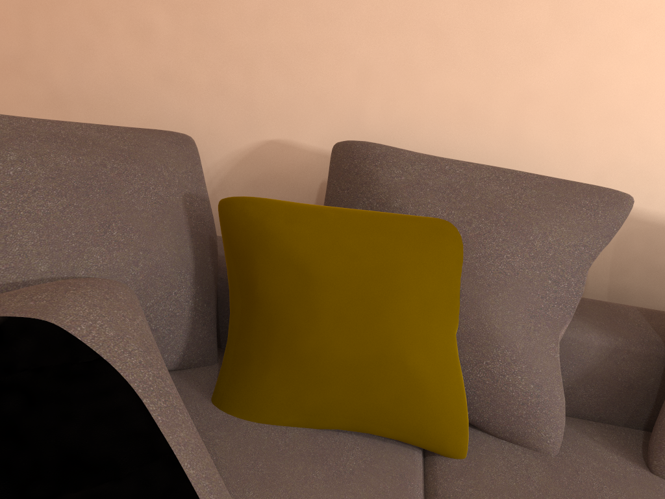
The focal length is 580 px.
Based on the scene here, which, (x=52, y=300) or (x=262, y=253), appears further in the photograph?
(x=262, y=253)

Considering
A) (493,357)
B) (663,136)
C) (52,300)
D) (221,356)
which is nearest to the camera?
(52,300)

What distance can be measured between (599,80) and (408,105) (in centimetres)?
53

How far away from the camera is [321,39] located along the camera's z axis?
168 cm

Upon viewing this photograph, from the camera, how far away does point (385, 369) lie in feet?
3.79

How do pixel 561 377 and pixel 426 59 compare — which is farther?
pixel 426 59

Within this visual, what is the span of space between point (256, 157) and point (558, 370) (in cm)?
108

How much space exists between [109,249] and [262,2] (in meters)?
0.91

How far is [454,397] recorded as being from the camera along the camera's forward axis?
1.21m

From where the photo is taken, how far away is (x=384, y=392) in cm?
116

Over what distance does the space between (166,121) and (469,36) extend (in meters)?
0.95

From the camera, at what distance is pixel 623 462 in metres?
1.26

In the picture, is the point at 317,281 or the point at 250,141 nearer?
the point at 317,281

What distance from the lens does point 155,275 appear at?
124 cm

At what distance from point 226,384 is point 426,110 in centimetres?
99

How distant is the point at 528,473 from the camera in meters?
1.18

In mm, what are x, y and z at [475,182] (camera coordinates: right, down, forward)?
(350, -164, 1408)

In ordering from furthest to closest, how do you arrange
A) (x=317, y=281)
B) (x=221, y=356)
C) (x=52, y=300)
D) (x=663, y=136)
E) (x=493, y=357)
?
(x=663, y=136), (x=221, y=356), (x=493, y=357), (x=317, y=281), (x=52, y=300)

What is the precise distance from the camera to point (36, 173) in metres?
1.13

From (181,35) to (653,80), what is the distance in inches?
53.6

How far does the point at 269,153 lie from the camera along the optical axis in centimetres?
181

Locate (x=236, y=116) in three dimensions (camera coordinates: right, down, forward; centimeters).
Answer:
(-30, -41, 179)

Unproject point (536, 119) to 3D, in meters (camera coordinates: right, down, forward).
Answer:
(0.59, -0.38, 1.67)
